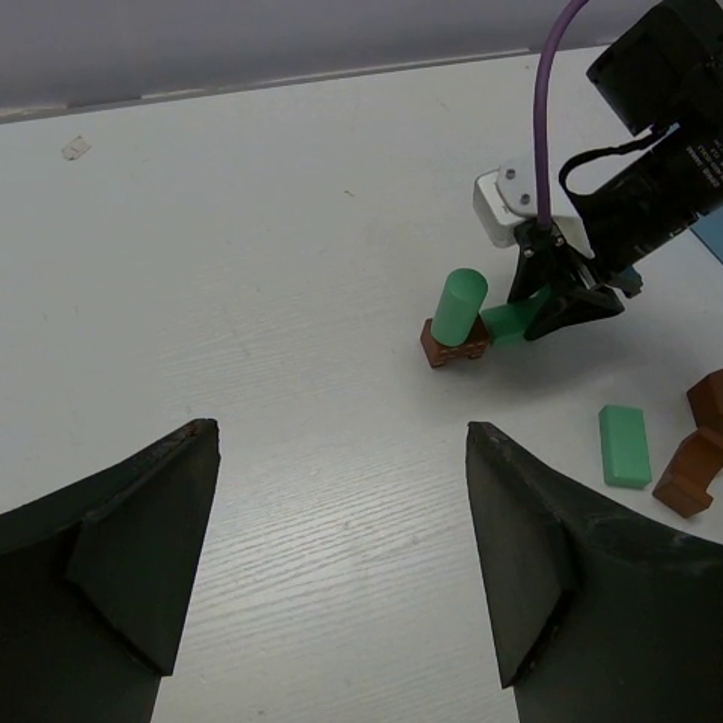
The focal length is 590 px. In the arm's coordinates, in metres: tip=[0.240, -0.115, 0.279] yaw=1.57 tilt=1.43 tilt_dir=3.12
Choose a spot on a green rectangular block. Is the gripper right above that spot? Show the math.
Green rectangular block: pixel (621, 422)
Spot straight below the gripper: (305, 608)
Offset right in the picture ≈ 0.234 m
Offset up in the picture ≈ 0.135 m
Picture right, in the arm's axes = (cos(yaw), sin(yaw)) = (cos(1.57), sin(1.57)) = (0.001, 1.000)
Picture up, in the arm's axes = (-sin(yaw), cos(yaw)) = (-1.000, 0.001)
Move = offset right · picture right + offset up · picture up = 0.234 · (0.001, 1.000) + 0.135 · (-1.000, 0.001) = (-0.135, 0.234) m
New position = tip + move = (0.240, -0.115) + (-0.135, 0.234) = (0.105, 0.119) m
Distance to move = √((-0.135)² + 0.234²) = 0.270 m
Lined up (within 0.02 m)? 0.270 ≥ 0.02, so no
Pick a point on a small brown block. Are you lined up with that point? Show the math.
Small brown block: pixel (705, 452)
Spot straight below the gripper: (305, 608)
Offset right in the picture ≈ 0.291 m
Offset up in the picture ≈ 0.110 m
Picture right, in the arm's axes = (cos(yaw), sin(yaw)) = (cos(1.57), sin(1.57)) = (0.001, 1.000)
Picture up, in the arm's axes = (-sin(yaw), cos(yaw)) = (-1.000, 0.001)
Move = offset right · picture right + offset up · picture up = 0.291 · (0.001, 1.000) + 0.110 · (-1.000, 0.001) = (-0.110, 0.291) m
New position = tip + move = (0.240, -0.115) + (-0.110, 0.291) = (0.130, 0.176) m
Distance to move = √((-0.110)² + 0.291²) = 0.311 m
Lined up (within 0.02 m)? 0.311 ≥ 0.02, so no
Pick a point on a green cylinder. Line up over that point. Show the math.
Green cylinder: pixel (464, 292)
Spot straight below the gripper: (305, 608)
Offset right in the picture ≈ 0.095 m
Offset up in the picture ≈ 0.190 m
Picture right, in the arm's axes = (cos(yaw), sin(yaw)) = (cos(1.57), sin(1.57)) = (0.001, 1.000)
Picture up, in the arm's axes = (-sin(yaw), cos(yaw)) = (-1.000, 0.001)
Move = offset right · picture right + offset up · picture up = 0.095 · (0.001, 1.000) + 0.190 · (-1.000, 0.001) = (-0.190, 0.095) m
New position = tip + move = (0.240, -0.115) + (-0.190, 0.095) = (0.050, -0.020) m
Distance to move = √((-0.190)² + 0.095²) = 0.212 m
Already lined up (within 0.02 m)? 0.212 ≥ 0.02, so no
